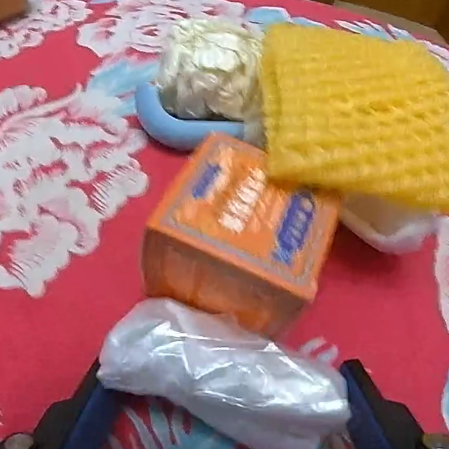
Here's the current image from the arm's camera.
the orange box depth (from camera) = 10.2 cm
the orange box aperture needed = 4.7 cm
